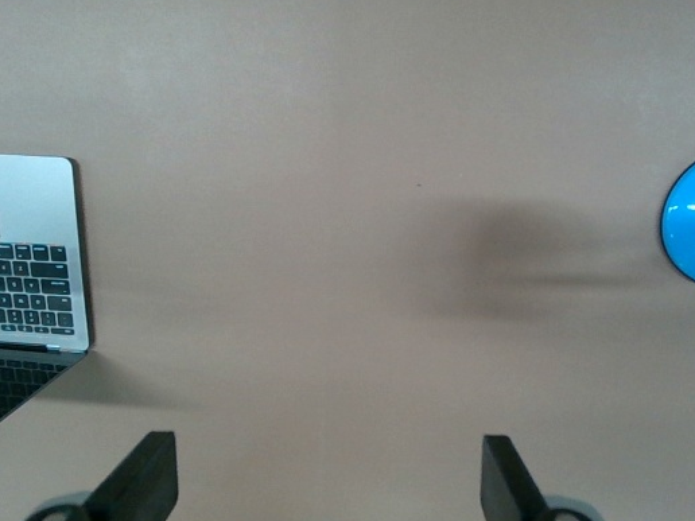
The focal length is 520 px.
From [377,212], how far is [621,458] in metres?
0.388

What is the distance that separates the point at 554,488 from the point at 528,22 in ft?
1.634

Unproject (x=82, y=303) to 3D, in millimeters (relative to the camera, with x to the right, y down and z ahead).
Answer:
(-285, 47, 572)

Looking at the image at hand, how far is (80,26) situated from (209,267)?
0.263m

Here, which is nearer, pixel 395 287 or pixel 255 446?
pixel 395 287

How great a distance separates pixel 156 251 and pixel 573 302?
438 mm

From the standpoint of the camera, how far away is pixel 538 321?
537mm

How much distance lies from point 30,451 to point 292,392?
333 millimetres

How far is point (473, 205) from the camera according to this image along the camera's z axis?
1.687ft

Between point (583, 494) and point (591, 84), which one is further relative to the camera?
point (583, 494)

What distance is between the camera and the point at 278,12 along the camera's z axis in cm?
48.7

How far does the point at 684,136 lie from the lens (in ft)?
1.573

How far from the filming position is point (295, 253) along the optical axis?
1.782ft

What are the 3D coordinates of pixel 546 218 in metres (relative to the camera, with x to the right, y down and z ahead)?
(0.198, -0.042, 0.511)

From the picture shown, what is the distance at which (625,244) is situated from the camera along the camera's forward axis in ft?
1.672

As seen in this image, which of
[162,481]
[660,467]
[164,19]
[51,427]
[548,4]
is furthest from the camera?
[51,427]

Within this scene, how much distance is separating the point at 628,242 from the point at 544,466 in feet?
0.874

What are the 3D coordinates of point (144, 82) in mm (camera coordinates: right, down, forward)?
(-198, -174, 514)

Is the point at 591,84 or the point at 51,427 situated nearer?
the point at 591,84

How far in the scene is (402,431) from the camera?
583 millimetres

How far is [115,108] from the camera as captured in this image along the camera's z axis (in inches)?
20.58

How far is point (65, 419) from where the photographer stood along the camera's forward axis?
61.9 centimetres

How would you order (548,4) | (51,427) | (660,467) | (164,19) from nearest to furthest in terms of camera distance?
(548,4) < (164,19) < (660,467) < (51,427)
